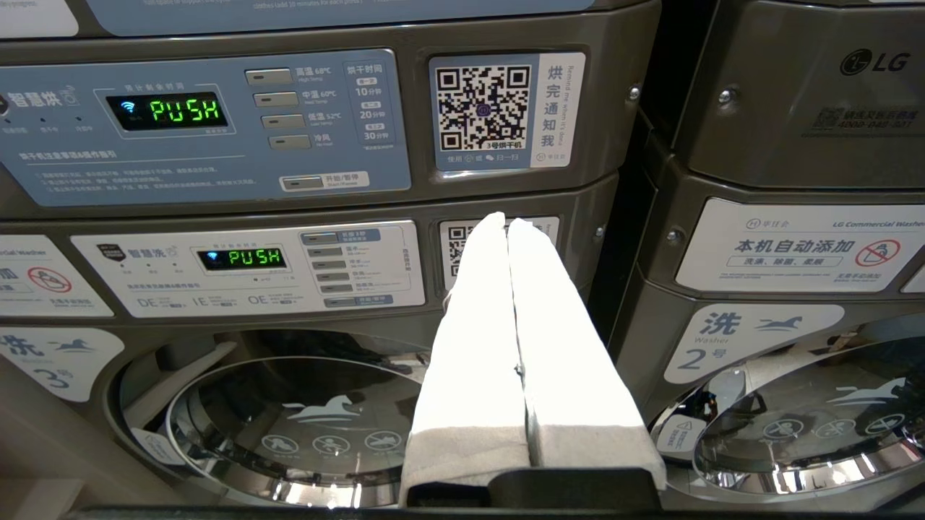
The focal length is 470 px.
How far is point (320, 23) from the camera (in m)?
0.268
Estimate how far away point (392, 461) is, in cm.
72.3
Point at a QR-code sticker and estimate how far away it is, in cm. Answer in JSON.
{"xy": [483, 92], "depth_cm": 30.9}
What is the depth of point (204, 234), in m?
0.374
